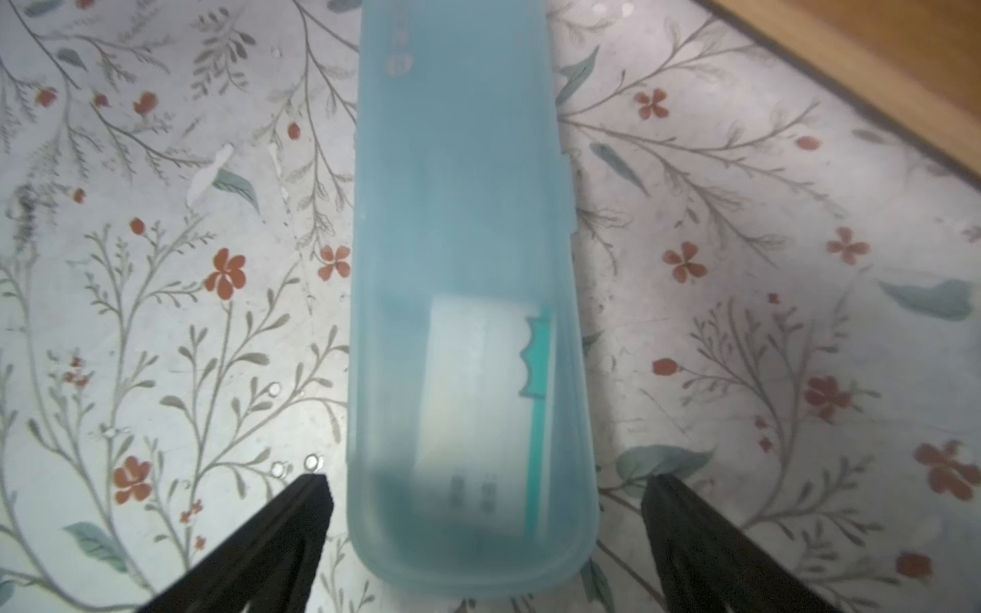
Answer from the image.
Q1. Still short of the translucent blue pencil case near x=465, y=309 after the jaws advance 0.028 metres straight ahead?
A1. Yes.

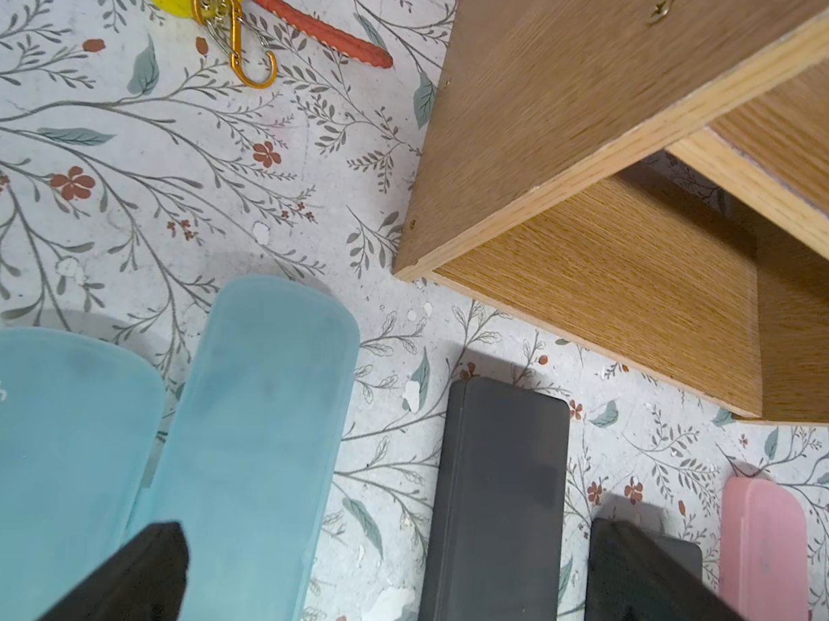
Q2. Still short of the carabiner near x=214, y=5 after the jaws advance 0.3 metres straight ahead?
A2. No.

